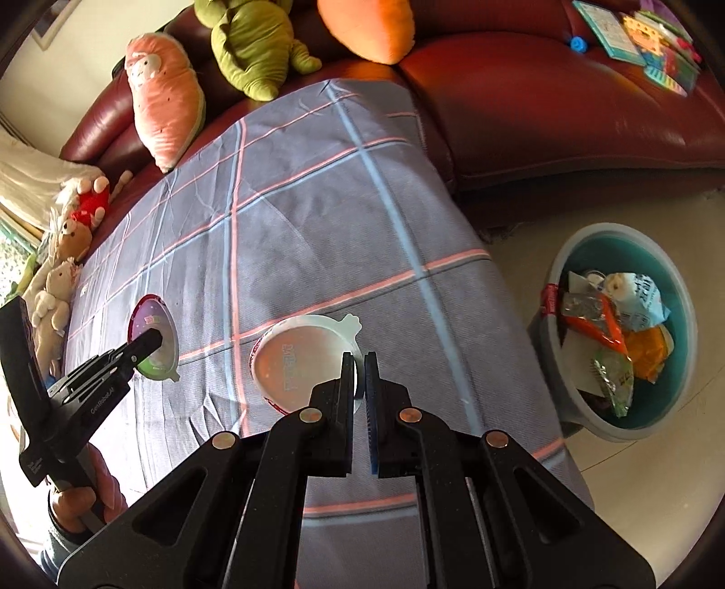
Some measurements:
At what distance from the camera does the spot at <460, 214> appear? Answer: 0.213 meters.
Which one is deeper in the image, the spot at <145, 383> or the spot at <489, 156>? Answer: The spot at <489, 156>.
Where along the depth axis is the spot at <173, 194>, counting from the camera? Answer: 0.395 meters.
